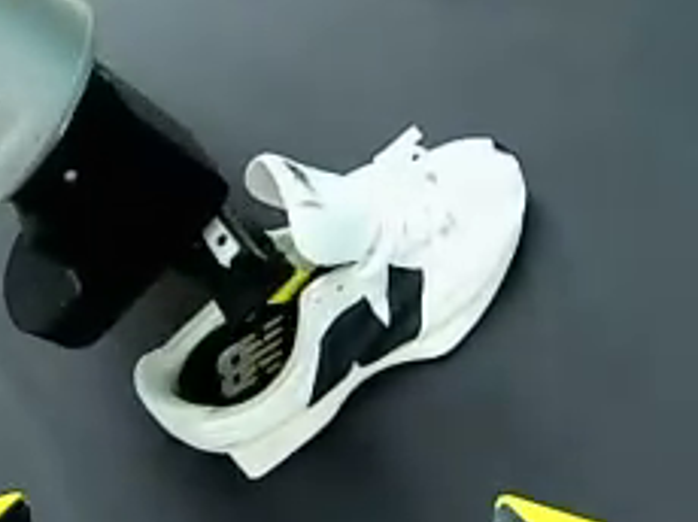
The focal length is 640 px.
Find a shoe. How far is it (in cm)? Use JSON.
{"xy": [405, 241], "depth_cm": 37.4}
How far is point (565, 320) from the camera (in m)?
0.39
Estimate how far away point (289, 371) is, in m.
0.36
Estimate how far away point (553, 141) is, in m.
0.45
